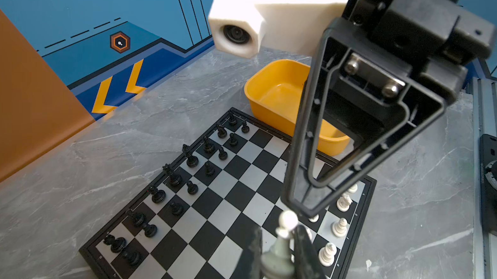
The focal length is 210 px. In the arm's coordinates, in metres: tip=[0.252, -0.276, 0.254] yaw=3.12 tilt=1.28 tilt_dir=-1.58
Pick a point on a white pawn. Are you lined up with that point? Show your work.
White pawn: at (278, 256)
Spot straight below the gripper: (276, 239)
Gap right in the image ≈ 0.001 m
Gap up in the image ≈ -0.007 m
Image right, in the arm's axes = (cos(yaw), sin(yaw)) = (cos(3.12), sin(3.12)) = (-1.000, 0.022)
Image up, in the arm's axes = (-sin(yaw), cos(yaw)) = (-0.022, -1.000)
Move = gap right * image right + gap up * image up = 0.001 * (-1.000, 0.022) + (-0.007) * (-0.022, -1.000) = (-0.001, 0.007) m
Target = tip + move = (0.252, -0.276) + (-0.001, 0.007) = (0.251, -0.269) m
Length of the move = sqrt((-0.001)^2 + 0.007^2) = 0.007 m
Lined up (within 0.02 m)? 0.007 < 0.02, so yes
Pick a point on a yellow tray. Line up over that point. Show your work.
Yellow tray: at (278, 95)
Spot straight below the gripper: (276, 239)
Gap right in the image ≈ 0.001 m
Gap up in the image ≈ 0.381 m
Image right, in the arm's axes = (cos(yaw), sin(yaw)) = (cos(3.12), sin(3.12)) = (-1.000, 0.022)
Image up, in the arm's axes = (-sin(yaw), cos(yaw)) = (-0.022, -1.000)
Move = gap right * image right + gap up * image up = 0.001 * (-1.000, 0.022) + 0.381 * (-0.022, -1.000) = (-0.009, -0.381) m
Target = tip + move = (0.252, -0.276) + (-0.009, -0.381) = (0.243, -0.657) m
Length of the move = sqrt((-0.009)^2 + (-0.381)^2) = 0.381 m
Lined up already (within 0.02 m)? 0.381 >= 0.02, so no
